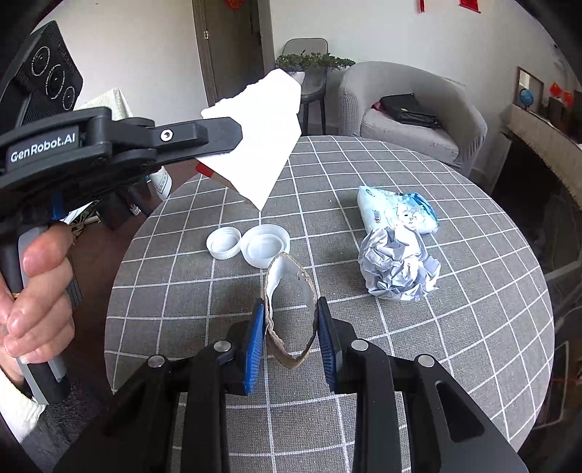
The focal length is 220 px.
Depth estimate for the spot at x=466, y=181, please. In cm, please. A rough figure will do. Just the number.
25
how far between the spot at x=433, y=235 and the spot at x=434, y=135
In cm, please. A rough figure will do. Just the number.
93
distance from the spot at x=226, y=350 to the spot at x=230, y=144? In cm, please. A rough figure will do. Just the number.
9
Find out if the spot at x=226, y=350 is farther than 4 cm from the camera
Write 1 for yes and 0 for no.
1
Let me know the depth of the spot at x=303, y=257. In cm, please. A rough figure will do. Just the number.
18
